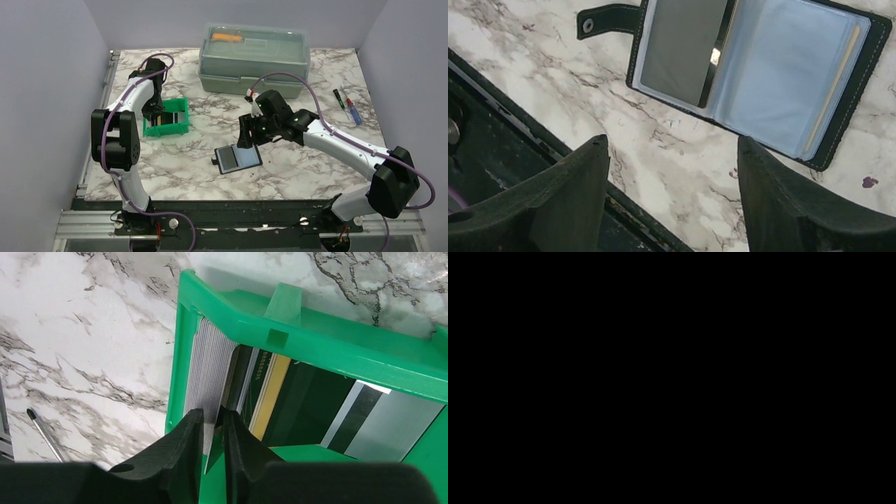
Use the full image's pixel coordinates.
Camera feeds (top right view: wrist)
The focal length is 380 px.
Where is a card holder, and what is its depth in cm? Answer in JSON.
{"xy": [790, 72], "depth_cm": 23.3}
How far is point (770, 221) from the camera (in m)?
0.09
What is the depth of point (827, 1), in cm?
22.2
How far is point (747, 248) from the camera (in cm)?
29.3
